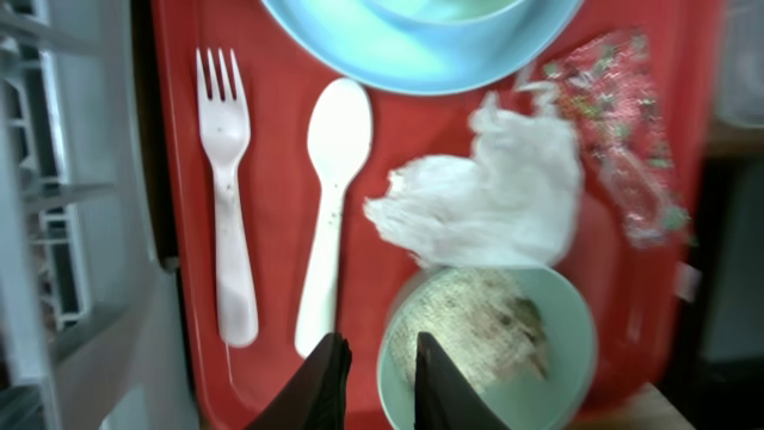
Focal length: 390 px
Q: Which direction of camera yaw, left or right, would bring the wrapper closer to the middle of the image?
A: Right
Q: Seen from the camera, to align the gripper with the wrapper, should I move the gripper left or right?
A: Right
